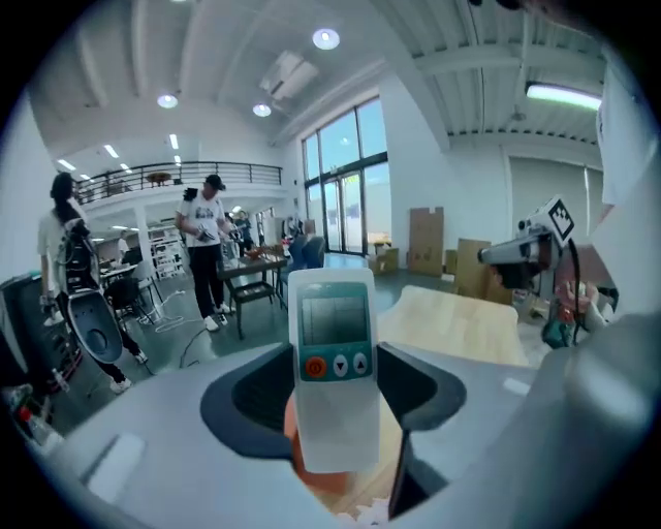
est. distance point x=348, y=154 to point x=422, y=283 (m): 3.98
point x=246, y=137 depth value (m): 4.36
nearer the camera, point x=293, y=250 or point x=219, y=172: point x=293, y=250
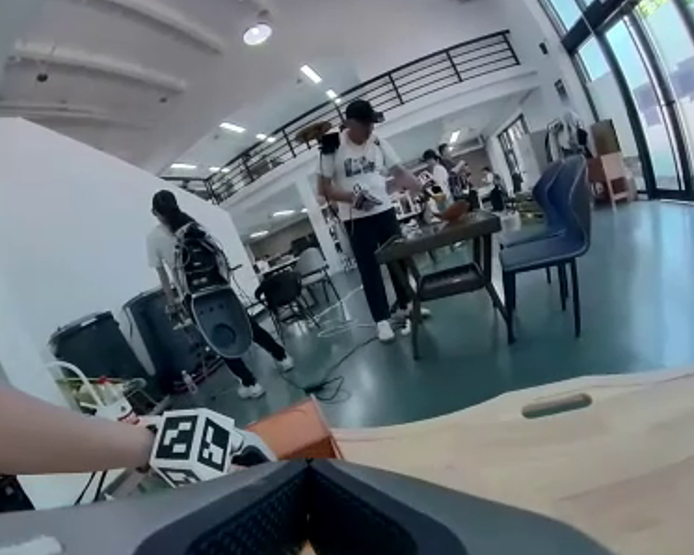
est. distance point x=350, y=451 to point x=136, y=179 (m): 4.23
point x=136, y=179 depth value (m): 3.16
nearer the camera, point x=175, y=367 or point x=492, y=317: point x=492, y=317
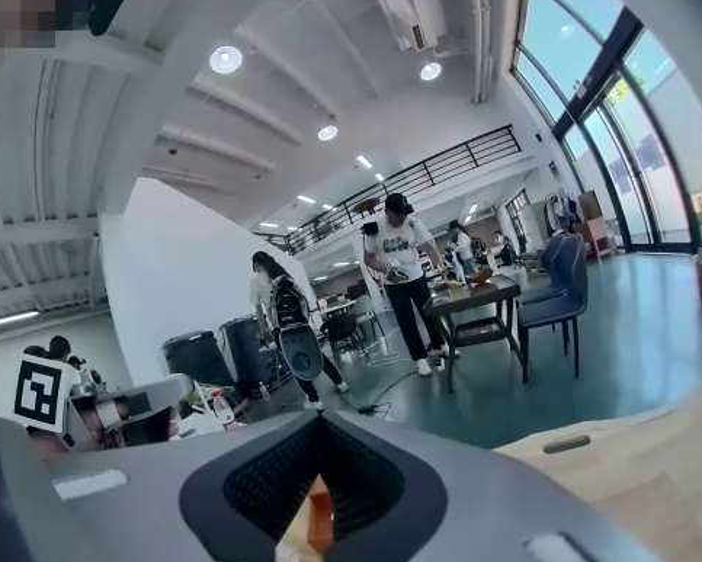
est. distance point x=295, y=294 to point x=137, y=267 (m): 1.82
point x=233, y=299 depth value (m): 3.02
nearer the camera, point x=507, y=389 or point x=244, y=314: point x=507, y=389
